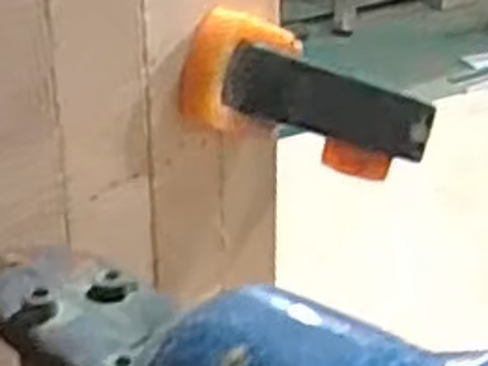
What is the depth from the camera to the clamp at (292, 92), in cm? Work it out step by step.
Edges: (183, 58), (428, 136)
Actual size parallel to the image plane: about 7.6 cm
Apparent size = sqrt((428 - 183)^2 + (136 - 58)^2) = 257 px
Focal length: about 1110 px
Depth = focal length * actual size / apparent size = 1110 * 7.6 / 257 = 32.8 cm
